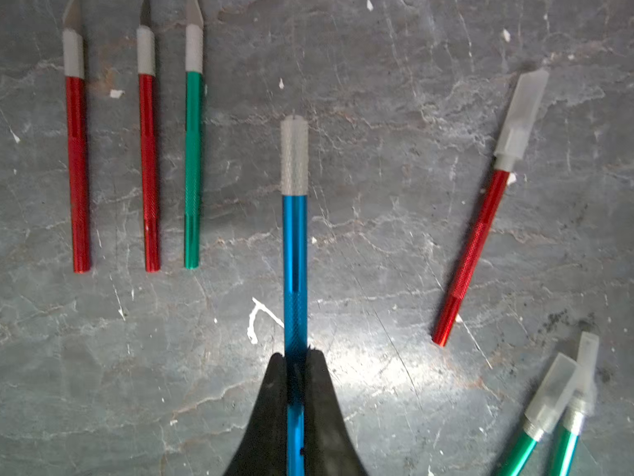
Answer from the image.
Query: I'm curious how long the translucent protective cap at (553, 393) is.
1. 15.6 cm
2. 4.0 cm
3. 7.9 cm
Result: 2
